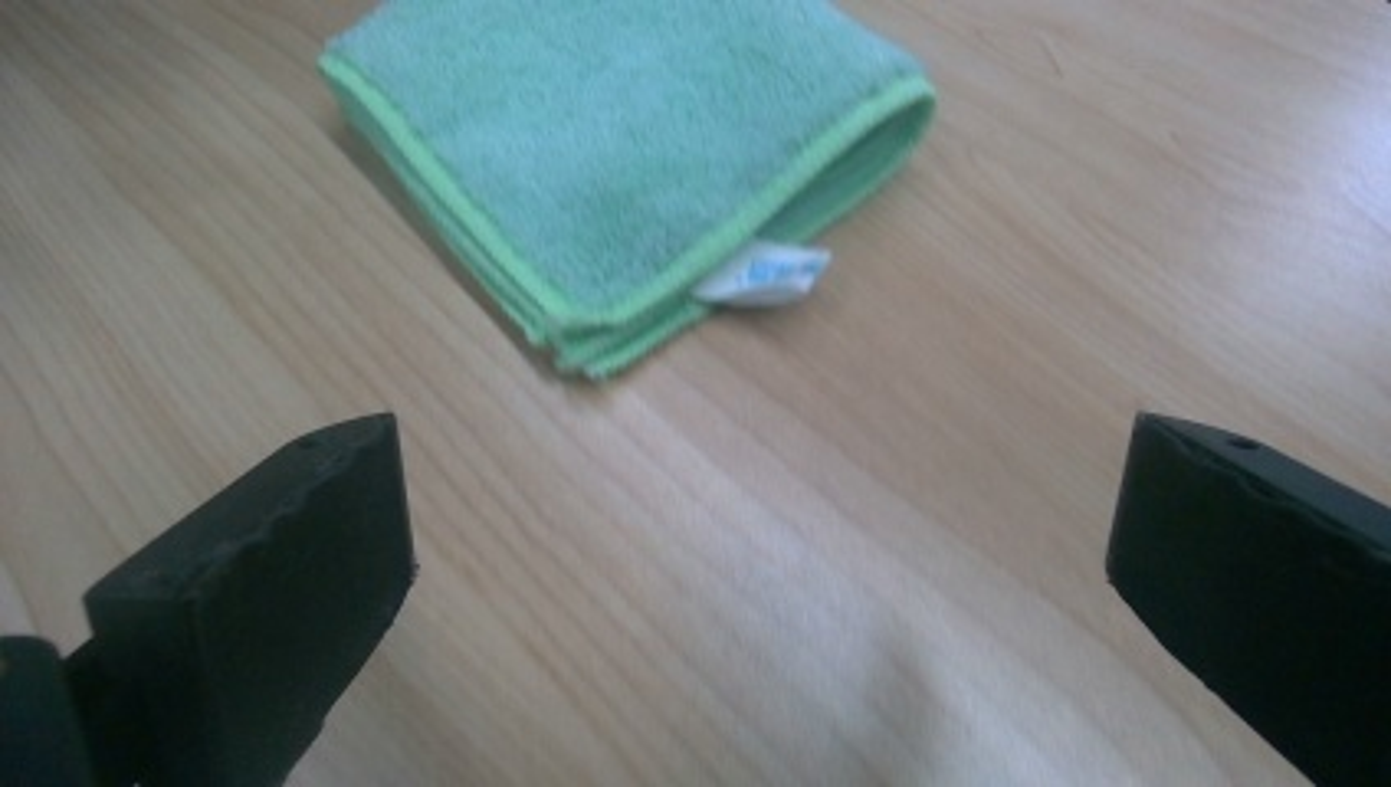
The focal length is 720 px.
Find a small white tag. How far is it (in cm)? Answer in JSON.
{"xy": [762, 277], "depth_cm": 17.4}
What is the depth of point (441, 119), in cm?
19.1
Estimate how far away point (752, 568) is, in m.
0.148
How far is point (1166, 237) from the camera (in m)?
0.191
